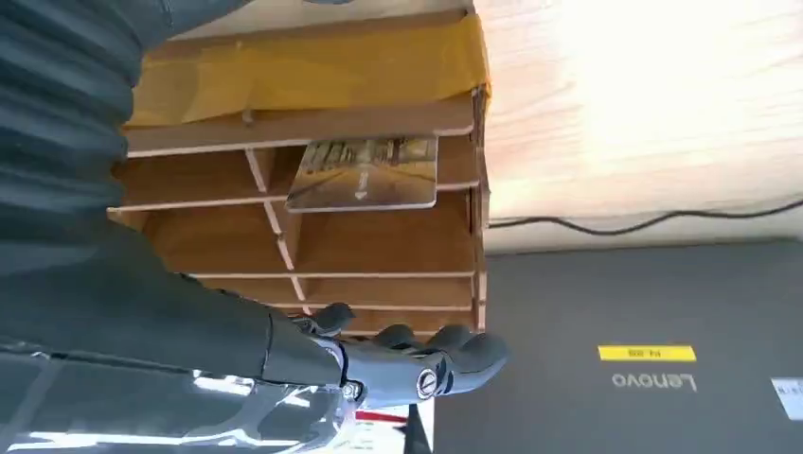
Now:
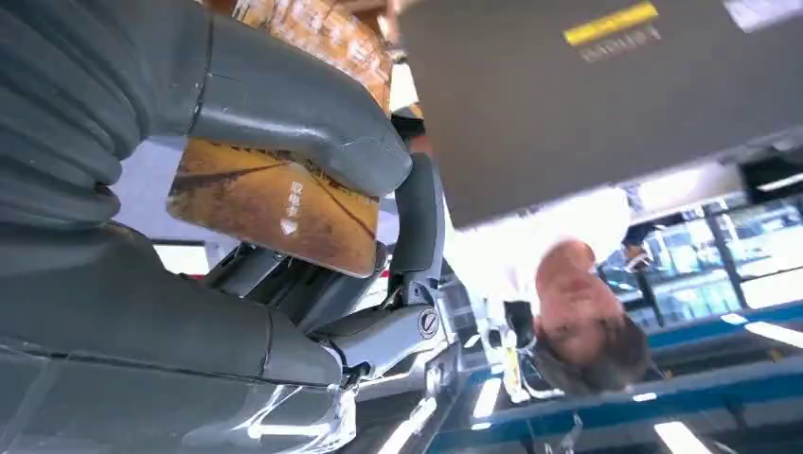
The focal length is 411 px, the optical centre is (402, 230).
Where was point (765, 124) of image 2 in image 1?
out of view
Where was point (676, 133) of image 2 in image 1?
out of view
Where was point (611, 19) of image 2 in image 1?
[649, 351]
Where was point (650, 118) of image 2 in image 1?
out of view
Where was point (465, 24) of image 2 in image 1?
[501, 293]
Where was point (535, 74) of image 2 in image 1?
[559, 378]
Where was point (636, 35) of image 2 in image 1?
[673, 378]
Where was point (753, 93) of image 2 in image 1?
out of view
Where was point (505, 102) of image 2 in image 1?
[521, 398]
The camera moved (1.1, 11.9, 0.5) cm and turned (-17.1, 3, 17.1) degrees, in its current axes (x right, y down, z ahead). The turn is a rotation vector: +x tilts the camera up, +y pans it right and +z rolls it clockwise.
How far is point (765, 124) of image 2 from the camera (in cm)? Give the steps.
In image 1: out of view, so can't triangulate
Depth ≈ 30.2 cm
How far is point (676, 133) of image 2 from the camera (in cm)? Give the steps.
In image 1: out of view, so can't triangulate
Depth ≈ 31.9 cm
